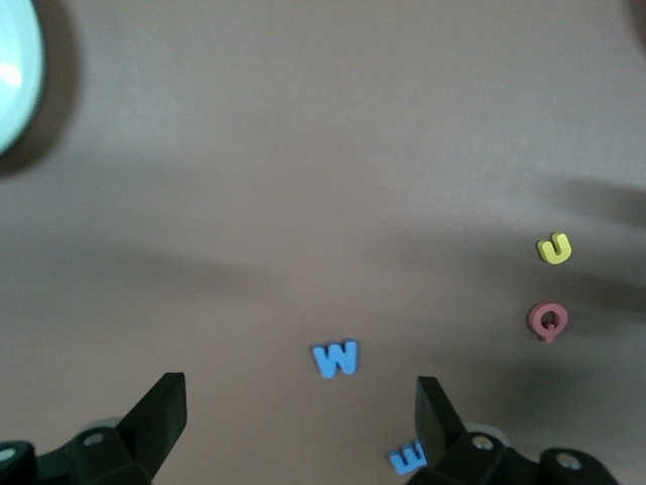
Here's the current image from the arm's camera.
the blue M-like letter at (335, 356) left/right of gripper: Right.
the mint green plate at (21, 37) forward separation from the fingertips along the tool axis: 144 mm.
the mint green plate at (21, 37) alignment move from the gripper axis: 216 mm to the left, 206 mm up.
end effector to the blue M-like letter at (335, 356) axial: 186 mm.
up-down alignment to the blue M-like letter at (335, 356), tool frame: 53 mm down.
